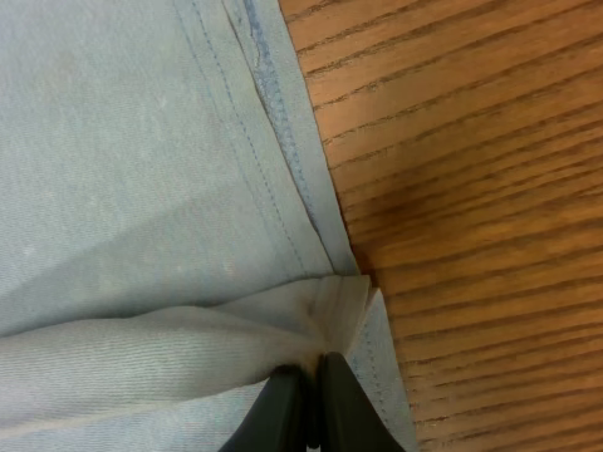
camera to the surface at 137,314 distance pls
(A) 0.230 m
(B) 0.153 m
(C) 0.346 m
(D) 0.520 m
B
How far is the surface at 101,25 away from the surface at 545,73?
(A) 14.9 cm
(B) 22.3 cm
A
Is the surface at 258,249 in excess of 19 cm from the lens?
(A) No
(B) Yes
A
